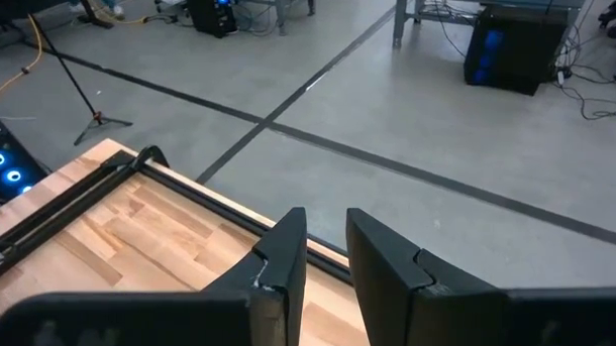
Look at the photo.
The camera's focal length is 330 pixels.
farther from lens, the spot at [493, 121] or the spot at [242, 9] - The spot at [242, 9].
farther from lens, the spot at [306, 47] or the spot at [181, 107] - The spot at [306, 47].
farther from lens, the spot at [239, 36] or the spot at [582, 294] - The spot at [239, 36].
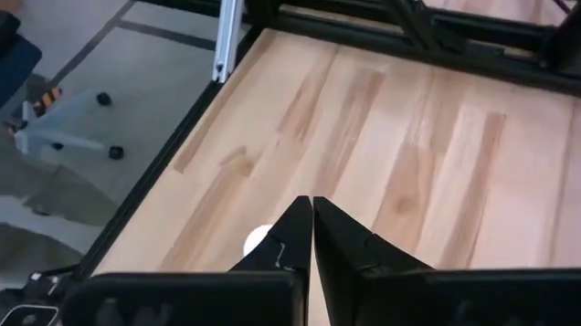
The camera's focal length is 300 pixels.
farther from lens, the spot at [116, 108] or the spot at [111, 17] - The spot at [111, 17].
farther from lens, the spot at [485, 147] or the spot at [98, 177] - The spot at [98, 177].
farther from lens, the spot at [566, 176] or the spot at [115, 128] - The spot at [115, 128].
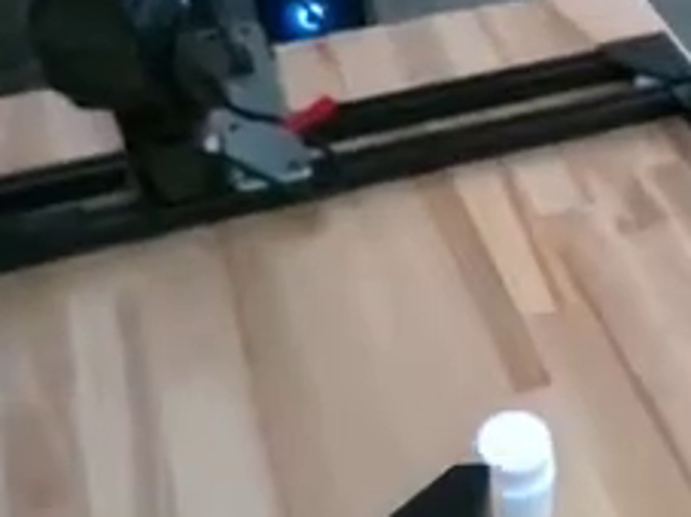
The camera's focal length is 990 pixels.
farther from lens, the spot at [467, 77] or the spot at [598, 320] - The spot at [467, 77].
farther from lens, the spot at [442, 126] or the spot at [153, 387] - The spot at [442, 126].
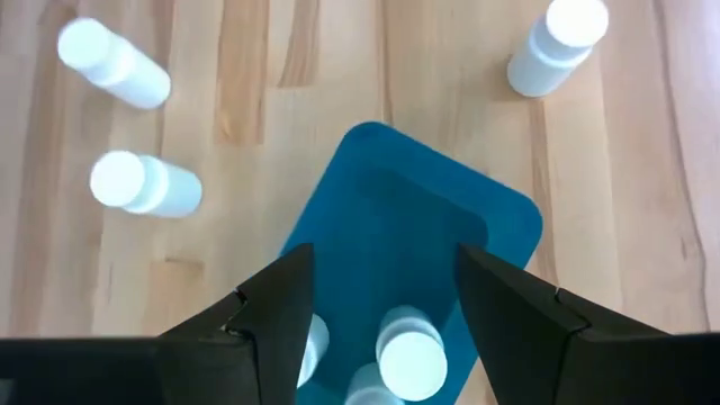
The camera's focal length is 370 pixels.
farther from lens, the spot at [564, 384] or the spot at [533, 144] - The spot at [533, 144].
farther from lens, the spot at [537, 329] or the spot at [438, 122] - The spot at [438, 122].
